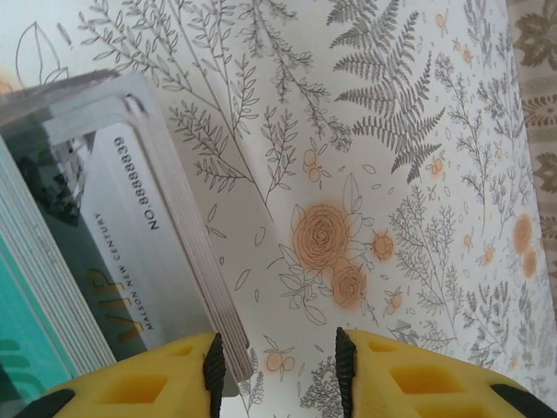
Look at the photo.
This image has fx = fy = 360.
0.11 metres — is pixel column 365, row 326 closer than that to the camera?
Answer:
no
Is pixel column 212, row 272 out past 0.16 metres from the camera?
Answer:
no
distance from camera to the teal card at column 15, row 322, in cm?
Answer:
~8.9 centimetres
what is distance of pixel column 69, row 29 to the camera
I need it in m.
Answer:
~0.140 metres
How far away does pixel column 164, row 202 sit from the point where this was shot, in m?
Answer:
~0.091 metres
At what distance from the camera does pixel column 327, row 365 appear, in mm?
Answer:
~229 millimetres
